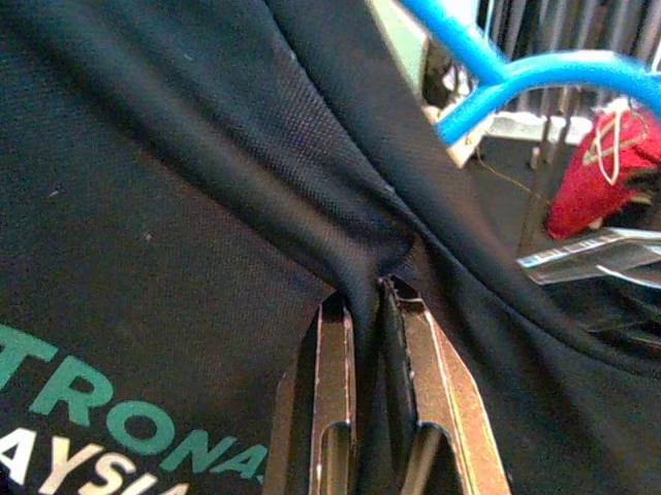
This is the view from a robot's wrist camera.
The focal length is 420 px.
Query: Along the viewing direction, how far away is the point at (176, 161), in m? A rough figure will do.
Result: 0.09 m
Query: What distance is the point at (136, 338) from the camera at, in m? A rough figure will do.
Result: 0.12 m
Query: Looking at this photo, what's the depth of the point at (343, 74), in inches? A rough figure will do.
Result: 3 in
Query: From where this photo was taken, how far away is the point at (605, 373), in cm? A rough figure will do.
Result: 12 cm
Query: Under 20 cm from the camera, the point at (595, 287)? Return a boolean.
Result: true
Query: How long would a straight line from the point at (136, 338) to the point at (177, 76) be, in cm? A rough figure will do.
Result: 7 cm
